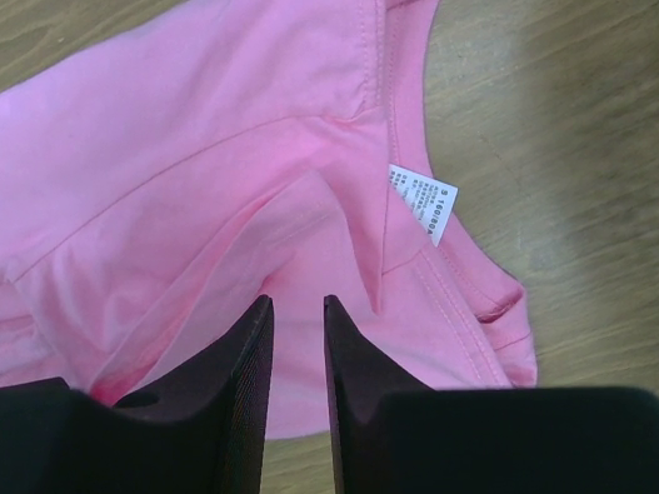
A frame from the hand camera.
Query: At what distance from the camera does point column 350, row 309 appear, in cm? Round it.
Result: Around 24cm.
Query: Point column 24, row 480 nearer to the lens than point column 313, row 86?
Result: Yes.
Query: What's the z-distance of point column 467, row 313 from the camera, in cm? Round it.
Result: Around 23cm.
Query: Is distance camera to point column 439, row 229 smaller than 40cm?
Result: Yes.
